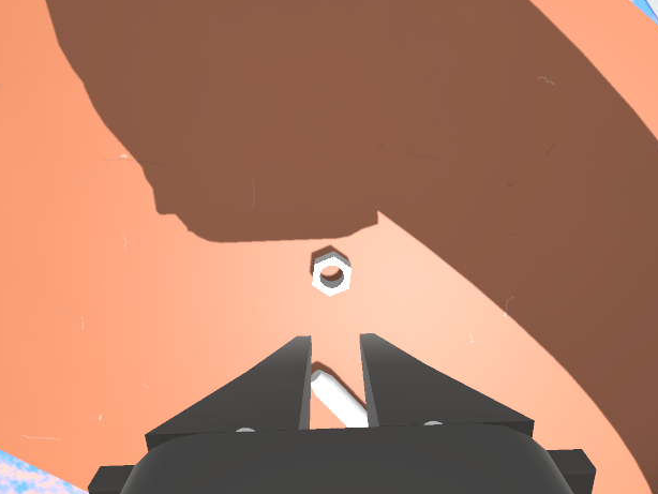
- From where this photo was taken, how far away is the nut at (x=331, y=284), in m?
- 0.196 m
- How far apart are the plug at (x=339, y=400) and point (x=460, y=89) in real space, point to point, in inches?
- 5.8 in
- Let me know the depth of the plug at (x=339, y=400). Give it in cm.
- 20.5 cm
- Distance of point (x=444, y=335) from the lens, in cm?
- 20.8 cm
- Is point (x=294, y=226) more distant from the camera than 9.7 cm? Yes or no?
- yes
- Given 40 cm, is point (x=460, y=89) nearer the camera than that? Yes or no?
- yes
